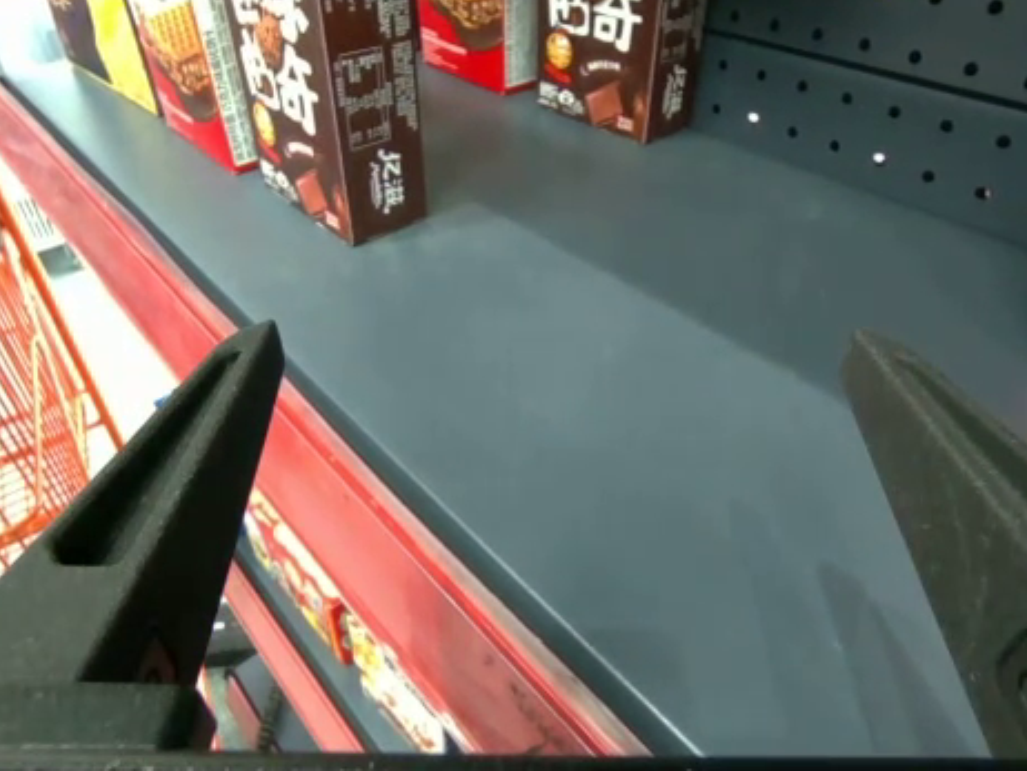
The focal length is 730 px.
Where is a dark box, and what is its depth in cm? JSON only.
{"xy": [623, 16], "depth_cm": 46.7}
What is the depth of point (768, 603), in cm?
22.0
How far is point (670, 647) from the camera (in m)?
0.212
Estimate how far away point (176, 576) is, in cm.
8.3
